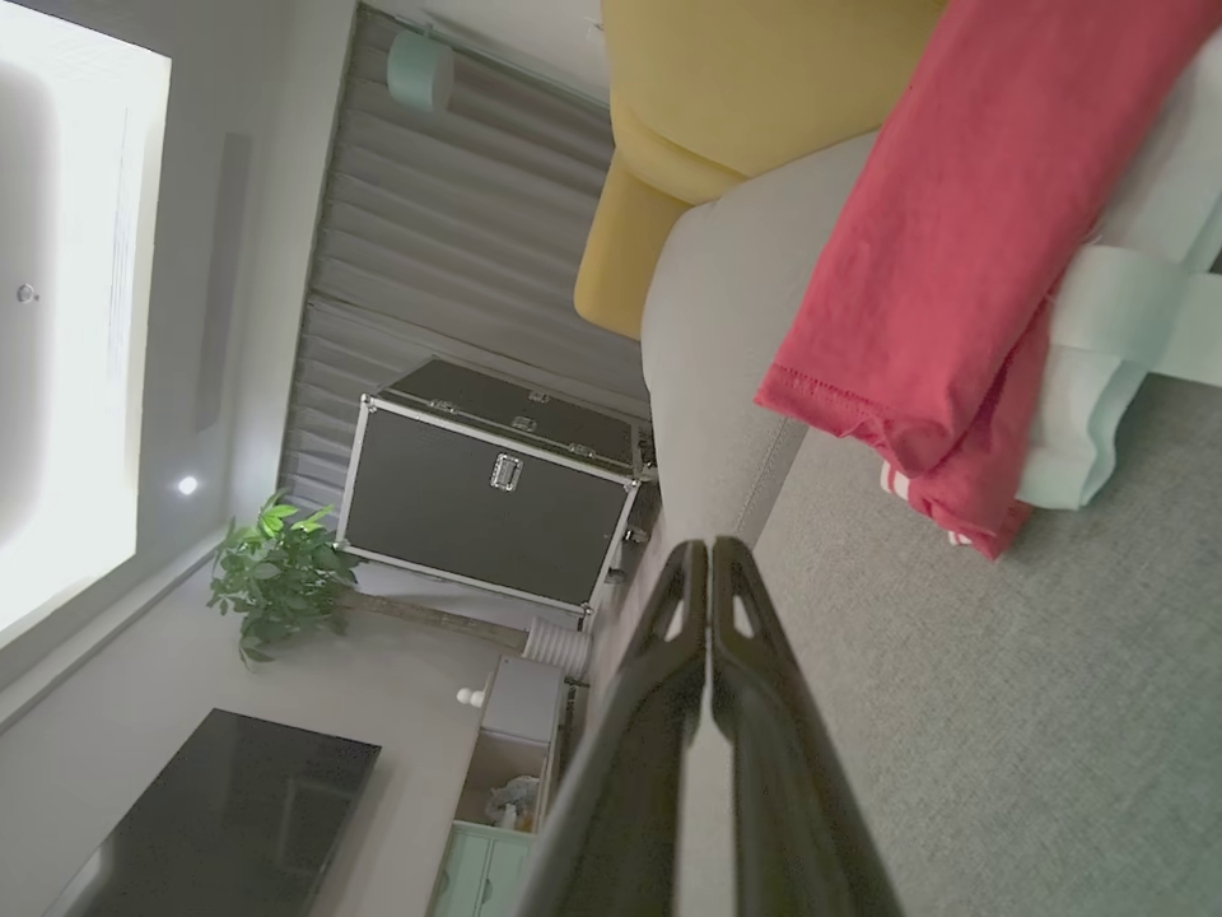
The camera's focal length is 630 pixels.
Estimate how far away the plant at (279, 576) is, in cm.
317.6
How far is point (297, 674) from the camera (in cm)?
302.3
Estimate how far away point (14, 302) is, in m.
2.062
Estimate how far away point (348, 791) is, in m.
2.500
